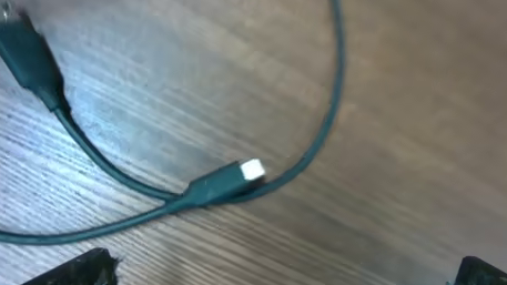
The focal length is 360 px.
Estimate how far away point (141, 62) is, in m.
0.16
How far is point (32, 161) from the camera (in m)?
0.15
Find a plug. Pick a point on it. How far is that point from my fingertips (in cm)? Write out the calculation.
Where the fingertips would meet: pixel (286, 272), depth ≈ 9.5 cm
Plug: pixel (19, 43), depth ≈ 14.3 cm
Ahead = object depth − fingertip depth = 14.3 − 9.5 = 4.8 cm
Right of the fingertips ≈ -10.8 cm
Down from the fingertips ≈ -7.4 cm
Total distance = √(ahead² + right² + down²) = √(4.8² + (-10.8)² + (-7.4)²) = 13.9 cm
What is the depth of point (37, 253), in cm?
14.0
